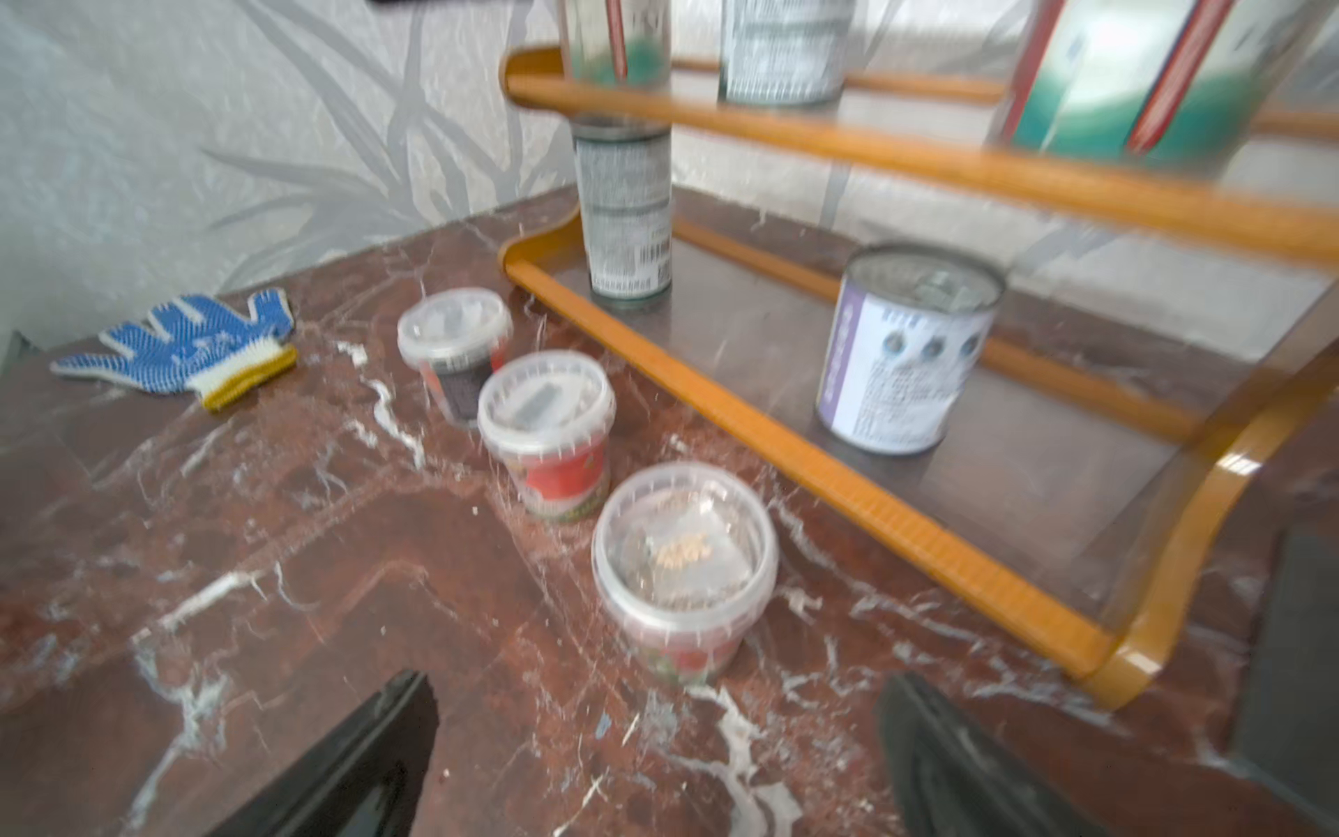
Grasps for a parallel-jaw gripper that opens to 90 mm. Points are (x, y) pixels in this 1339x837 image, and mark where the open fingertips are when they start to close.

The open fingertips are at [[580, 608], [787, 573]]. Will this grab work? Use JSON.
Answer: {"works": true}

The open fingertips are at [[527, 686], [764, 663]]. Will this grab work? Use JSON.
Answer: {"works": false, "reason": "slips"}

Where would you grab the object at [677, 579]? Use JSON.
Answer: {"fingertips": [[580, 587], [794, 588]]}

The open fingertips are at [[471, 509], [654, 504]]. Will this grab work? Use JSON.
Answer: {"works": false, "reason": "slips"}

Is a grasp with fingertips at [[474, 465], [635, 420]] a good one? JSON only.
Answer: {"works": true}

